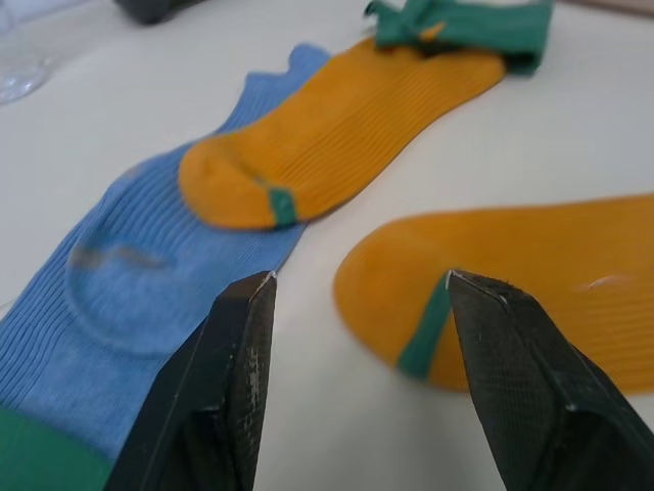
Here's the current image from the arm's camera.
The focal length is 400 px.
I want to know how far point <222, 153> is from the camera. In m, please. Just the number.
0.178

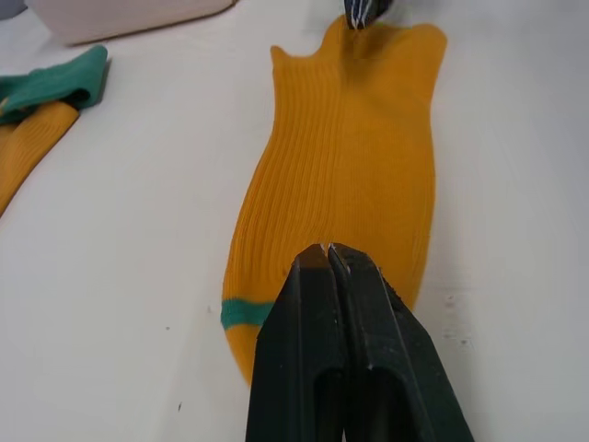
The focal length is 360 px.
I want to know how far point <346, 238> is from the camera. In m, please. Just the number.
0.120

